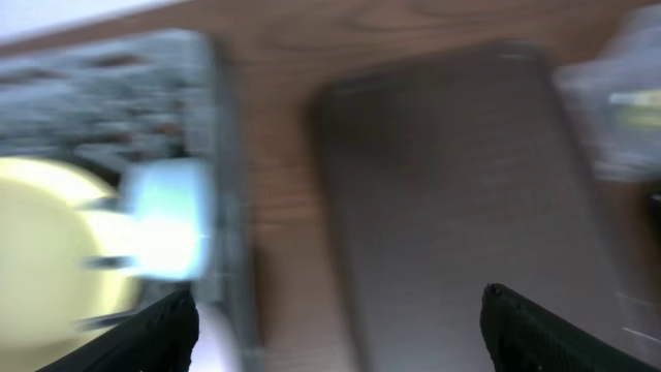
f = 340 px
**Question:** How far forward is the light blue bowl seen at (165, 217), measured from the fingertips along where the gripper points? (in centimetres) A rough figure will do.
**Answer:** 16 cm

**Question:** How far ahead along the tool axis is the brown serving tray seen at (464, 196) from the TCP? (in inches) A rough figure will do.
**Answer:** 10 in

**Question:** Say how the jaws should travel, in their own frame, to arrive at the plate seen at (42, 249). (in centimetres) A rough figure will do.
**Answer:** Left by 27 cm; down by 12 cm; forward by 18 cm

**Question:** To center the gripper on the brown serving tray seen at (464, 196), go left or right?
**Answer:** Right

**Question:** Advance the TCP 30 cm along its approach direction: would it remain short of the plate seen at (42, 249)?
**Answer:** Nope

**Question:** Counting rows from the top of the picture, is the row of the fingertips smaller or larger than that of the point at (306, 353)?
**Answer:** Smaller

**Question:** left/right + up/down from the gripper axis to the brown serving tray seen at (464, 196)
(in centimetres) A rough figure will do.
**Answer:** Right by 14 cm; down by 10 cm

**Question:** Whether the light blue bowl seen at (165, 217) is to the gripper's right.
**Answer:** Nope

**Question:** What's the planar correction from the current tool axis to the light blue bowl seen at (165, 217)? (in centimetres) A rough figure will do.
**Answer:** Left by 13 cm; down by 7 cm

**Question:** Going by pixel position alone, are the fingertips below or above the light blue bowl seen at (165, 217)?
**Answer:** Below

